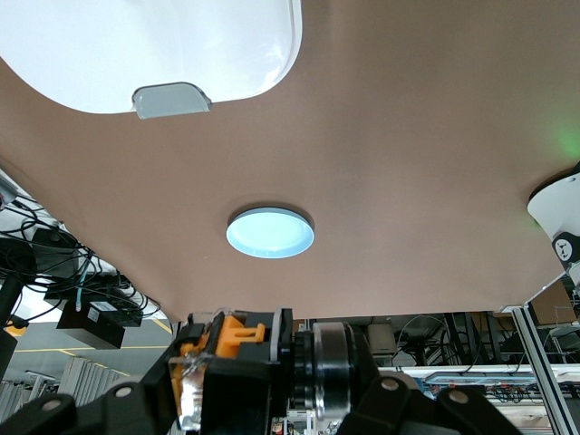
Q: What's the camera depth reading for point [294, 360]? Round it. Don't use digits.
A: five inches
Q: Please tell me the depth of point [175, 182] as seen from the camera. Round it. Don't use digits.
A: twenty-four inches
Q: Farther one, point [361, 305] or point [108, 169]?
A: point [361, 305]
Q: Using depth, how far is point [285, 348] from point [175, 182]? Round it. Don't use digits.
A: twenty-two inches
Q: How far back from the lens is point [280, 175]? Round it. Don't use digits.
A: twenty-four inches
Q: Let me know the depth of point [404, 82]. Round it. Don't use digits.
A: eighteen inches
